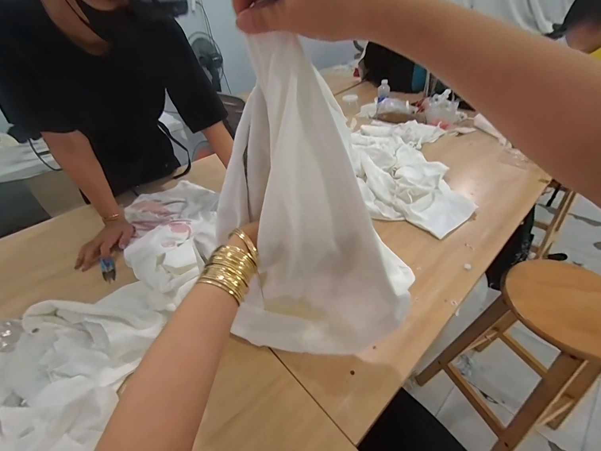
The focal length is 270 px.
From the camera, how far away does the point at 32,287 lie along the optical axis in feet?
2.97

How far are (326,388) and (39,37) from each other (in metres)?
0.99

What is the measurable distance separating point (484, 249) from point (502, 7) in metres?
1.92

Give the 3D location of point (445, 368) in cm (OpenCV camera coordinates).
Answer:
(53.2, 52.2, 98.6)

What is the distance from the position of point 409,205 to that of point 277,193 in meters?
0.63

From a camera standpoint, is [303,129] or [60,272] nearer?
[303,129]

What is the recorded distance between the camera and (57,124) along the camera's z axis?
72.1 cm

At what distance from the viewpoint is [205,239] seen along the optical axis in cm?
39.1

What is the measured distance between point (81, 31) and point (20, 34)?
0.16 metres

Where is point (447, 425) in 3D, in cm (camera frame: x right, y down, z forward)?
(54.6, 74.1, 100.1)

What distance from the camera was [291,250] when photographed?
31.0 cm

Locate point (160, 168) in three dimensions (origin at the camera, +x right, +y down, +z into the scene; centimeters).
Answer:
(-57.2, -23.4, 110.1)

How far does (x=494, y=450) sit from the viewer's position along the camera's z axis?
82.5 cm

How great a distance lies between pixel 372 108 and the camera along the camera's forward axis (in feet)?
5.35

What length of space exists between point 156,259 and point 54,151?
15.17 inches

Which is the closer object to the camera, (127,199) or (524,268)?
(524,268)

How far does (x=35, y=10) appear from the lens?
60.2 cm

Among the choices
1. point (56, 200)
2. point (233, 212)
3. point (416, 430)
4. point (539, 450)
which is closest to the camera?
point (233, 212)

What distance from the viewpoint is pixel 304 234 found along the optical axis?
0.30 meters

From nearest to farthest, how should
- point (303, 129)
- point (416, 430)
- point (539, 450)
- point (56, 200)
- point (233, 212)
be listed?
point (303, 129) < point (233, 212) < point (416, 430) < point (539, 450) < point (56, 200)

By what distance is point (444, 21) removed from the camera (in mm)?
174

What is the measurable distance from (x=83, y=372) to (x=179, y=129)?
87.2 centimetres

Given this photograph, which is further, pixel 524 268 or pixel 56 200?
pixel 56 200
